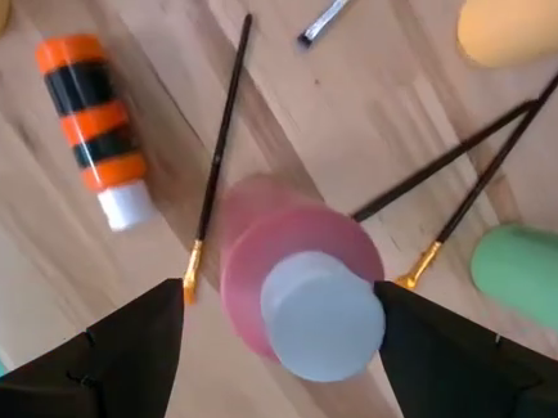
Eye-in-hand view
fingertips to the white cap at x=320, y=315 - 16 mm
